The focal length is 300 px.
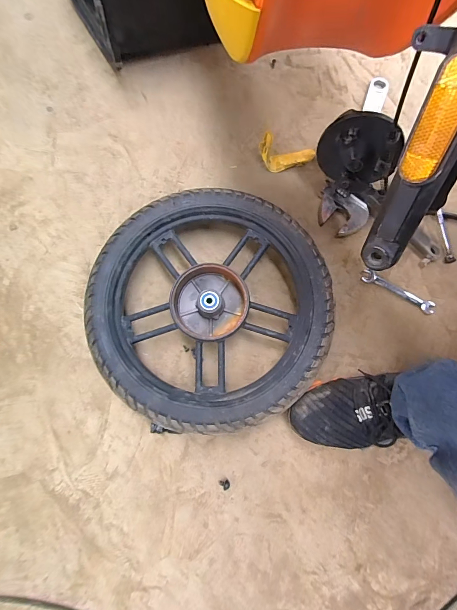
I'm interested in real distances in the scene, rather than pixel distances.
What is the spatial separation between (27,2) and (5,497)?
1.018 m

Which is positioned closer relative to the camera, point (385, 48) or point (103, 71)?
point (385, 48)

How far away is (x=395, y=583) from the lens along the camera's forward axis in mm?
435

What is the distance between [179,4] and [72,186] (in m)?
0.388

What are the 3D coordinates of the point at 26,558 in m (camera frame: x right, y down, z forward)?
(-0.298, 0.375, 0.446)

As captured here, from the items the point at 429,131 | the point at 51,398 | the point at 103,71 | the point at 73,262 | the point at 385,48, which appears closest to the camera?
the point at 429,131

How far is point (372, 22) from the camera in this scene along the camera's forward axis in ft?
1.258

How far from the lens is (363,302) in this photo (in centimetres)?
52.8

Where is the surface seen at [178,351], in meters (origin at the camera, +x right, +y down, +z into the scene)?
(-0.085, 0.079, 0.513)

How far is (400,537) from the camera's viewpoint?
0.449 m

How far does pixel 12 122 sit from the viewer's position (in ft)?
2.015

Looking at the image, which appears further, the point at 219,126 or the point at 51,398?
the point at 219,126

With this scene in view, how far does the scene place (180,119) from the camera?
23.96 inches

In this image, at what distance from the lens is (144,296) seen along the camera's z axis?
53.4cm

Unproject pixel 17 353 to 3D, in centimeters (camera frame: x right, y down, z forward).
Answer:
(-36.3, 8.3, 51.9)

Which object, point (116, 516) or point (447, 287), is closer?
point (116, 516)

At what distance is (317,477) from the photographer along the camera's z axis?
468 millimetres

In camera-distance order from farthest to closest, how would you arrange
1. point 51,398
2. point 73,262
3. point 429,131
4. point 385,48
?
point 73,262 > point 51,398 > point 385,48 > point 429,131

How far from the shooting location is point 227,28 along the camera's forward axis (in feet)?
1.164

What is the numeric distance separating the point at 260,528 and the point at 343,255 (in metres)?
0.462

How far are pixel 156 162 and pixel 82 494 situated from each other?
1.930 feet

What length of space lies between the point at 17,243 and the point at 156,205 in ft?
0.959

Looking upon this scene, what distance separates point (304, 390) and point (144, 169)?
1.627 ft
